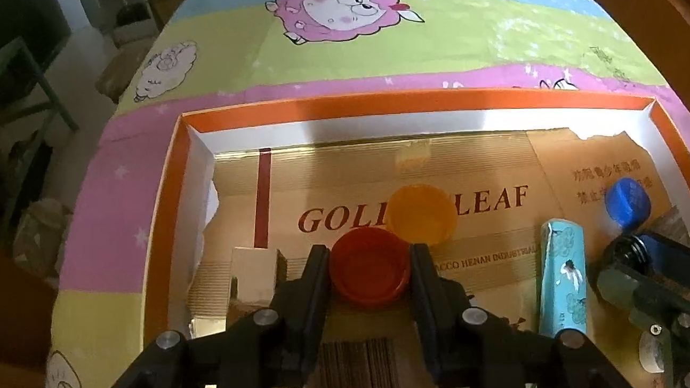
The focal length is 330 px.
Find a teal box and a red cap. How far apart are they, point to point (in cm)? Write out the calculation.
Teal box: at (562, 238), depth ≈ 12.1 cm
Red cap: at (370, 262), depth ≈ 11.7 cm
Offset in the image plane ≈ 8.2 cm
Depth offset = 12.1 − 11.7 = 0.4 cm
Straight-line distance = √(offset in the image plane² + depth offset²) = √(8.2² + 0.4²) = 8.2 cm
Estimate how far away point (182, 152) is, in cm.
13.2
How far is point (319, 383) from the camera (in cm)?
10.1
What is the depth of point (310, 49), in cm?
21.9
